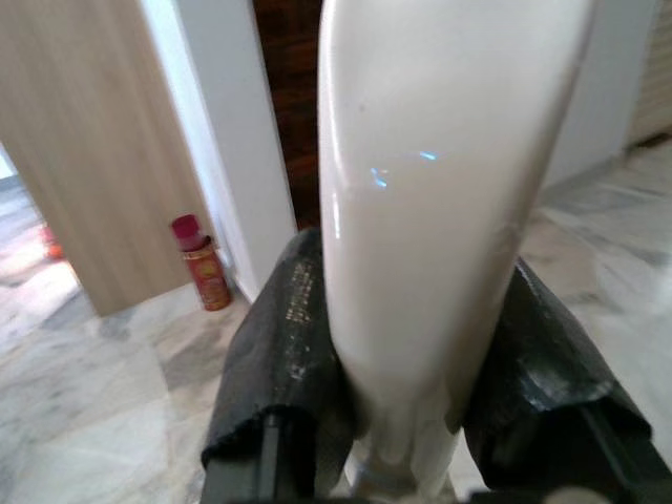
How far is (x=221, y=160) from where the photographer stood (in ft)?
3.063

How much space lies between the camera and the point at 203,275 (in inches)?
50.13

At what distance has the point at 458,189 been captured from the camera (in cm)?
7.0

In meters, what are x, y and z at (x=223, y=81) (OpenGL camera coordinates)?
(-0.233, 0.344, -0.877)

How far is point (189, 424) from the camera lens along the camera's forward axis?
1001 mm

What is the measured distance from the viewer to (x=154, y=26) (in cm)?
100.9

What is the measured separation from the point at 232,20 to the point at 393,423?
943mm

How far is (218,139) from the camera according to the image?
0.914 meters

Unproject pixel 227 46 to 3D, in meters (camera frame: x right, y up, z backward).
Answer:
(-0.220, 0.407, -0.859)

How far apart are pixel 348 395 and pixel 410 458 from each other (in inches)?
0.69

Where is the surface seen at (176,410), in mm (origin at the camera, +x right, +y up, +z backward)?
(-390, -398, -1041)

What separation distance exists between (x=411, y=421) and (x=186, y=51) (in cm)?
93.4

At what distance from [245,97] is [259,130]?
7.6cm

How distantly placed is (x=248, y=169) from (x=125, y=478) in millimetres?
721

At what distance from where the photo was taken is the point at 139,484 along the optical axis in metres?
0.897

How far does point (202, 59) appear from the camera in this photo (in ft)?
2.787

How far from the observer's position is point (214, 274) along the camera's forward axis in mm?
1290

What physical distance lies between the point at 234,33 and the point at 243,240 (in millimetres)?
456
